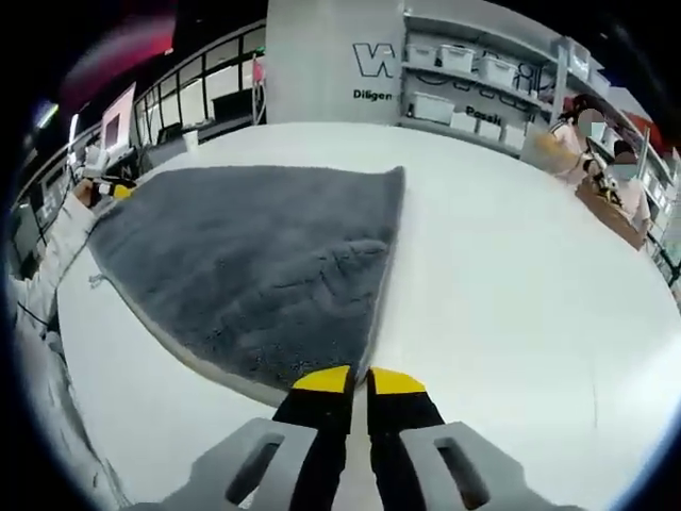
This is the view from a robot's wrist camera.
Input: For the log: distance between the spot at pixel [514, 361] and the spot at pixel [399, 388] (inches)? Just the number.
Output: 4.1
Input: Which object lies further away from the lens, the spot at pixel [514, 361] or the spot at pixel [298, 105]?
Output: spot at pixel [298, 105]
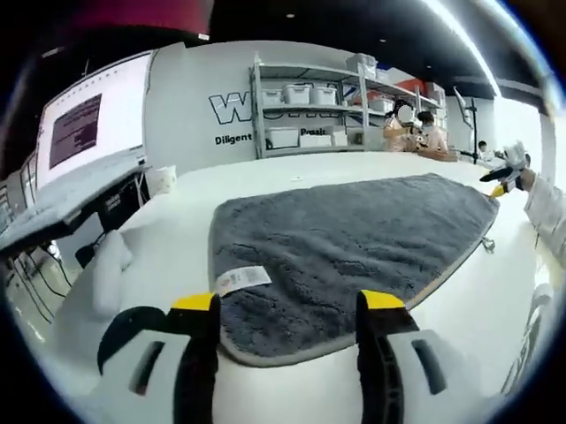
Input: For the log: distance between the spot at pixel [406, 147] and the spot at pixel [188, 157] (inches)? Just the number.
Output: 106.2
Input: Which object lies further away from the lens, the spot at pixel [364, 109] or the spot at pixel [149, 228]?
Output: spot at pixel [364, 109]
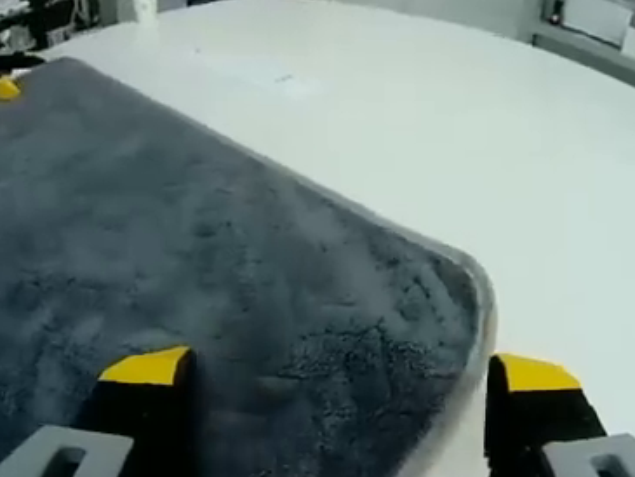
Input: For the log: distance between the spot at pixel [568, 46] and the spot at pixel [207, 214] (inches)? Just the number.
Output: 89.1
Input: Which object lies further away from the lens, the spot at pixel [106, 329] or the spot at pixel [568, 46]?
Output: spot at pixel [568, 46]
